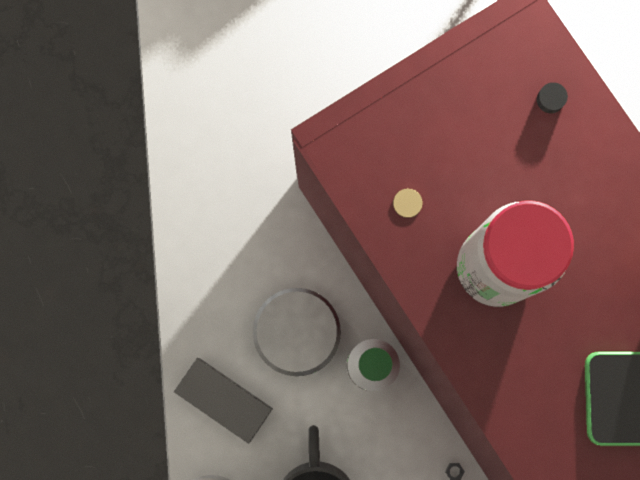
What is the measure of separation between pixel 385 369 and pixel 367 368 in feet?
0.053

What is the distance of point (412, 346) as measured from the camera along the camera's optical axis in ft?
3.151

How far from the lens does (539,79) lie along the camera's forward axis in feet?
2.886

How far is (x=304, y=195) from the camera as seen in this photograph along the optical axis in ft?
3.526

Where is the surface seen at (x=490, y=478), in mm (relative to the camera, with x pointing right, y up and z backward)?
(162, -226, -1014)

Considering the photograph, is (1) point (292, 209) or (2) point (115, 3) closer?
(1) point (292, 209)

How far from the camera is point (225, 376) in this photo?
3.410 feet

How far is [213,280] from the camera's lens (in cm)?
106.8

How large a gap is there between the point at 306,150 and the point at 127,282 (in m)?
0.942

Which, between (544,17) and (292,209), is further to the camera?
(292,209)

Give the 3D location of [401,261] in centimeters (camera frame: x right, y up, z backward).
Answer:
(6.6, -1.7, -86.0)

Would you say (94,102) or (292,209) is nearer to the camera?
(292,209)

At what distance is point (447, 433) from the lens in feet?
3.437

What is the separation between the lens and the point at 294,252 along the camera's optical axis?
1072 millimetres

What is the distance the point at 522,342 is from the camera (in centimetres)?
85.1

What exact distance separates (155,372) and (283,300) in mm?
756

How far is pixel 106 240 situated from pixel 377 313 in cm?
81.3
